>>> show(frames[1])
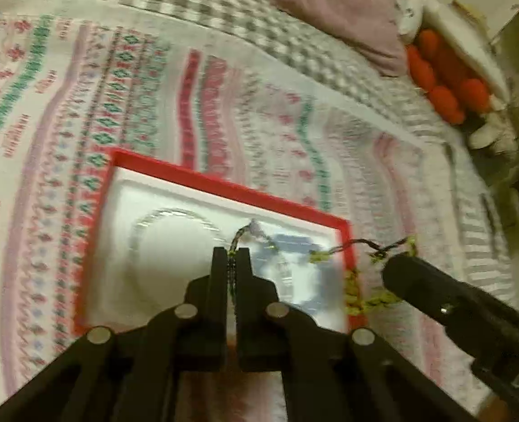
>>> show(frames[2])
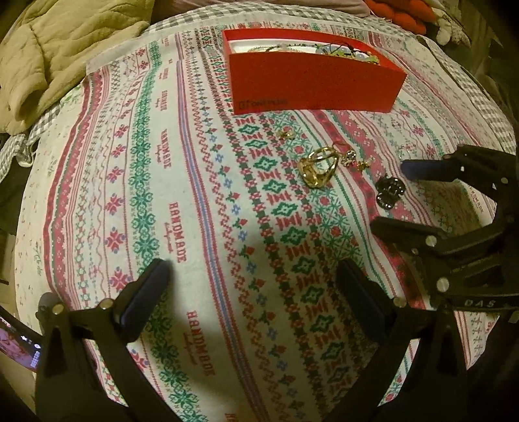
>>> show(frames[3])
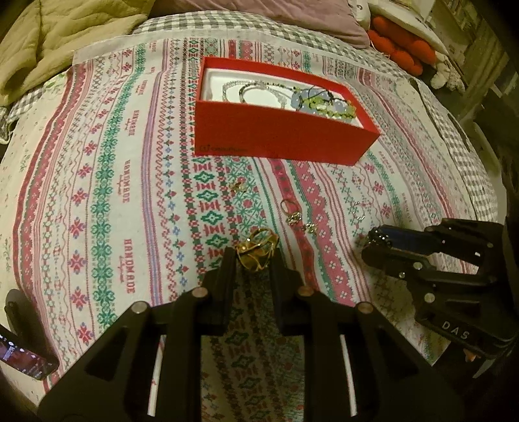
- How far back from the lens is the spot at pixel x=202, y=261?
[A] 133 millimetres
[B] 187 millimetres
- A
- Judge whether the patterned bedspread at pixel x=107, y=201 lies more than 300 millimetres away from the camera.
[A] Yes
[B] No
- B
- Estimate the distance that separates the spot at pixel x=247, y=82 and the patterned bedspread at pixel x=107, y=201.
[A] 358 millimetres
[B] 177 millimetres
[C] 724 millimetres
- B
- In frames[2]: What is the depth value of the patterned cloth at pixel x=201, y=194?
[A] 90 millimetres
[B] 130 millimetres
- B
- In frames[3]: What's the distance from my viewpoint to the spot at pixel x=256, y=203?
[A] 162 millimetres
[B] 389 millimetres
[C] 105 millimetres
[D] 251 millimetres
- A
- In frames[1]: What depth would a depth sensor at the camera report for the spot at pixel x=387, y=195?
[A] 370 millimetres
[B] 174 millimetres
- A
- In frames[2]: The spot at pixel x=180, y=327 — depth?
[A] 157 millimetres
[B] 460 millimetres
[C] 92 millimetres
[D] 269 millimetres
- C
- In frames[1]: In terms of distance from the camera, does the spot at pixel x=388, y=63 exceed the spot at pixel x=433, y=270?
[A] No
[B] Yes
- B
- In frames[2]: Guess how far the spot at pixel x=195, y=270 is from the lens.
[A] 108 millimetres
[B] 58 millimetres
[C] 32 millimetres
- A
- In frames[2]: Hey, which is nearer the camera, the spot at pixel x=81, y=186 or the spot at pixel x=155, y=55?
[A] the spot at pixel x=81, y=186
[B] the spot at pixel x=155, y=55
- A
